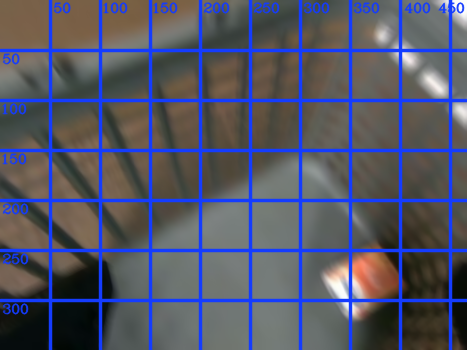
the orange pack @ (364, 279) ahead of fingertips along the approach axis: 22.4cm
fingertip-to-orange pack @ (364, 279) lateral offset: right: 9.8cm
